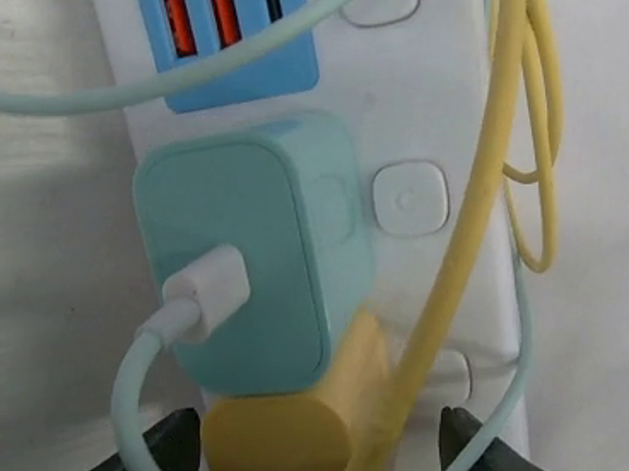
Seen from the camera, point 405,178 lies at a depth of 5.3 inches.
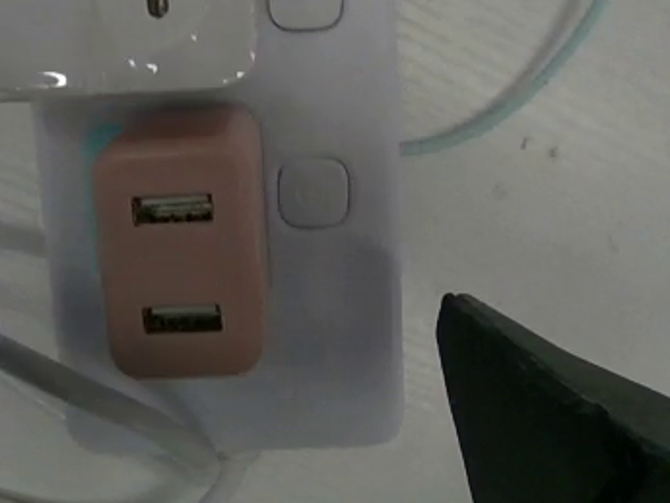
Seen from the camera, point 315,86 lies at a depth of 6.1 inches.
